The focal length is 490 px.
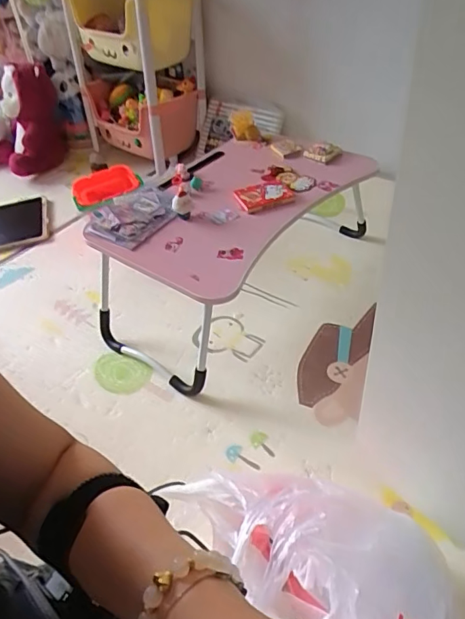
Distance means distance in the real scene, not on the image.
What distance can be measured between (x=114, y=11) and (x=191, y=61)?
0.30 metres

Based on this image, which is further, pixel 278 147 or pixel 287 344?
pixel 278 147

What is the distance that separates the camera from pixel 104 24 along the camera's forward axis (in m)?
1.67

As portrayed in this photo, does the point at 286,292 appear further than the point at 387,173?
No

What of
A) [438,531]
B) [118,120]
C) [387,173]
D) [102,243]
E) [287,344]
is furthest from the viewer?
[118,120]

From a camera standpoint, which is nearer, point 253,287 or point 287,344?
point 287,344

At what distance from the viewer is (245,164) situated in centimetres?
121.7

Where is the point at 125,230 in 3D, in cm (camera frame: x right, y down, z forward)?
(-21.6, -16.0, 99.6)

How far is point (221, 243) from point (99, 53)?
1.12 metres

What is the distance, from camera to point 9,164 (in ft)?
6.17

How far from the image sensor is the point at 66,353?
1.12 metres

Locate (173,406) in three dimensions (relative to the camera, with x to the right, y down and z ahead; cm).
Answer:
(-11.9, 19.5, 98.6)

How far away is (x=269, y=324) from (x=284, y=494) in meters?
0.56

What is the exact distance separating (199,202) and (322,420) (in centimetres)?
52.2

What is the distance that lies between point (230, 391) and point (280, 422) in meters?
0.13

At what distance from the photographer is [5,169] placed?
1860 mm

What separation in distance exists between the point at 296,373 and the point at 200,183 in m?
0.48

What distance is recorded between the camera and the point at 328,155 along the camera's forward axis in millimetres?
1152

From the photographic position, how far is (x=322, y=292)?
3.938ft

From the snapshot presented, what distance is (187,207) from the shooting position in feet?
3.42

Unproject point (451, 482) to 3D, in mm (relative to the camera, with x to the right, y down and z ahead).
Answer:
(327, 259, 737)

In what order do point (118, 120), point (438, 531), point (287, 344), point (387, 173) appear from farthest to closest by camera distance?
point (118, 120), point (387, 173), point (287, 344), point (438, 531)

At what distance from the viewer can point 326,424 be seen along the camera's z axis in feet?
3.04
